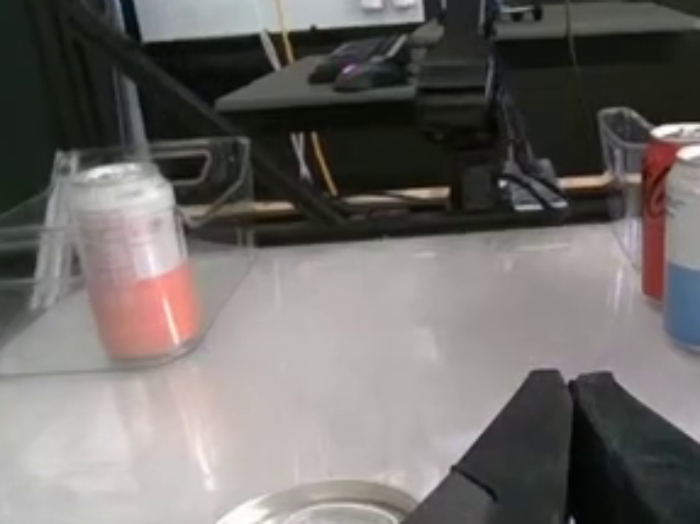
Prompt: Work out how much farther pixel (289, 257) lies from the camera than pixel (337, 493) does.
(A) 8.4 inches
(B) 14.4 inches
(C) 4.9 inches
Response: (B)

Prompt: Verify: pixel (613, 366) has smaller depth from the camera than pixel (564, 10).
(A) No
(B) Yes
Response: (B)

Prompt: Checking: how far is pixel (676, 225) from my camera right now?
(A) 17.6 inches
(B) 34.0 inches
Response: (A)

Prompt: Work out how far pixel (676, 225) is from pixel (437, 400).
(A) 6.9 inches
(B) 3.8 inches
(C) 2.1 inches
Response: (A)

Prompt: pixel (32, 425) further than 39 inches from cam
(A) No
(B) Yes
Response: (A)

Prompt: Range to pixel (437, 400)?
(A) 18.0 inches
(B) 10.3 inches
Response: (A)

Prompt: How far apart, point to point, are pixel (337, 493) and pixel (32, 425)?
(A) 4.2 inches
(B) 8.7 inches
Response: (B)

